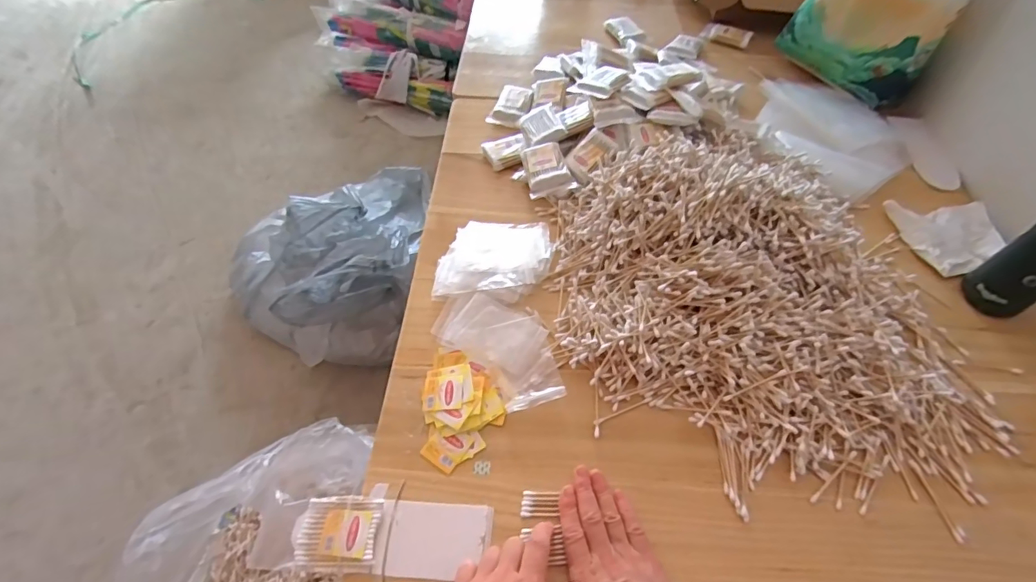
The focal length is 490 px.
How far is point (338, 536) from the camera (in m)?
0.45
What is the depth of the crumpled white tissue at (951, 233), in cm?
62.1
